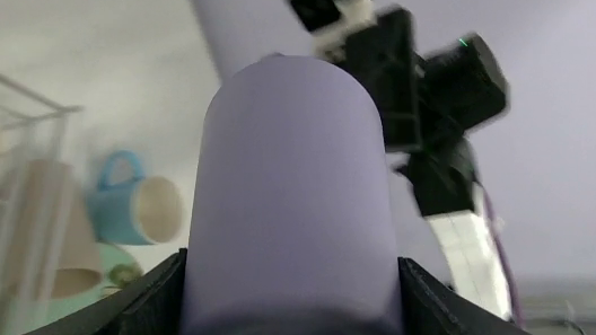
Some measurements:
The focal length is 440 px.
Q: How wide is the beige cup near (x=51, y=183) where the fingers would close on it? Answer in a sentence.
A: In reality, the beige cup near (x=51, y=183) is 7.1 cm wide.
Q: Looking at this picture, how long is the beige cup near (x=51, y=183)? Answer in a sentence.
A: The true length of the beige cup near (x=51, y=183), not its pixel size, is 14.1 cm.
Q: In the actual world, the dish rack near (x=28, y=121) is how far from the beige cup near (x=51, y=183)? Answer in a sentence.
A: The straight-line distance between the dish rack near (x=28, y=121) and the beige cup near (x=51, y=183) is 10.6 cm.
